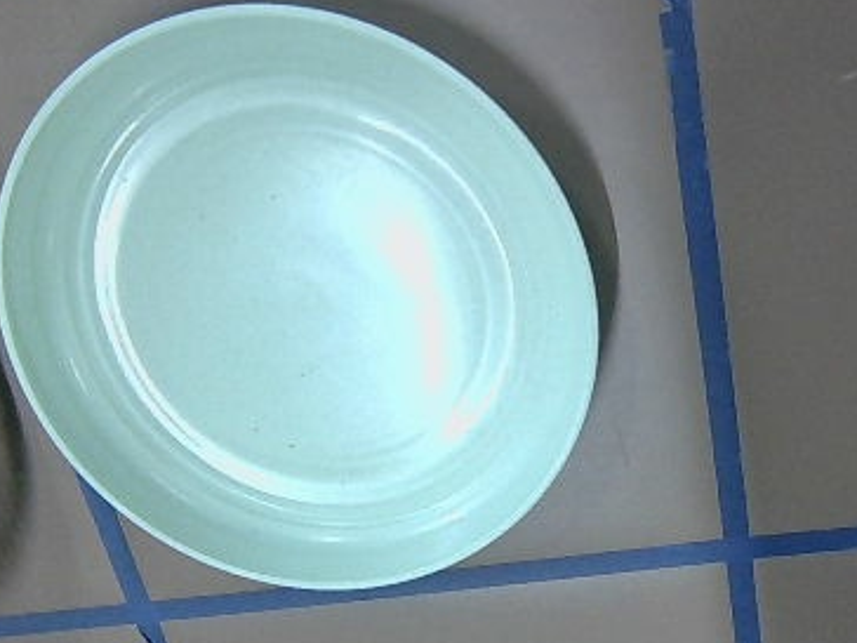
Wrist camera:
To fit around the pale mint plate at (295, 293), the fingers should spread 19 cm.
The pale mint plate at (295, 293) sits 37 cm from the camera.
